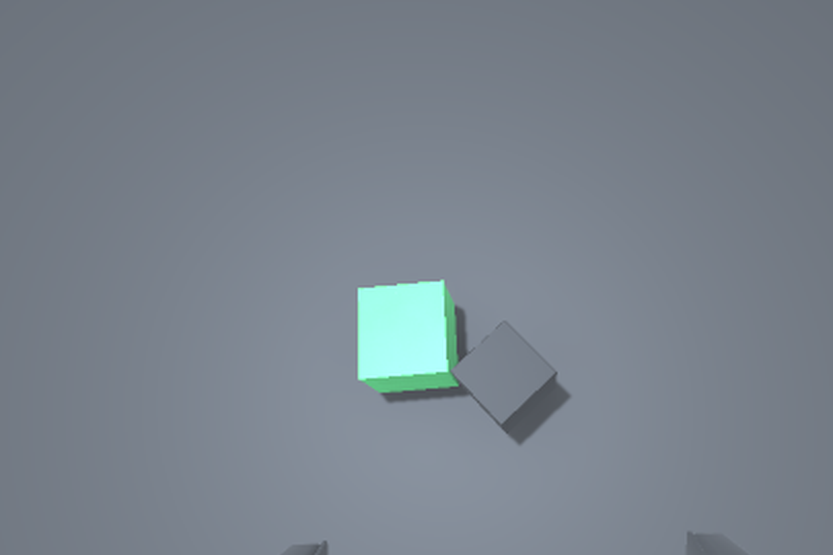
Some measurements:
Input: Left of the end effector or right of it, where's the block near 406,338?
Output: left
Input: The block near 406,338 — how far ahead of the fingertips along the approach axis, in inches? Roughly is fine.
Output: 8 in
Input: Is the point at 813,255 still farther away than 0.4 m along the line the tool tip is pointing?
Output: no
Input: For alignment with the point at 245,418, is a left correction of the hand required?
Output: yes
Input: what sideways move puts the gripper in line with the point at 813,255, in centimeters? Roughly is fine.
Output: 18 cm right
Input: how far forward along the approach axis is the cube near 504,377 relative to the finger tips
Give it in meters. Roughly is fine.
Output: 0.18 m
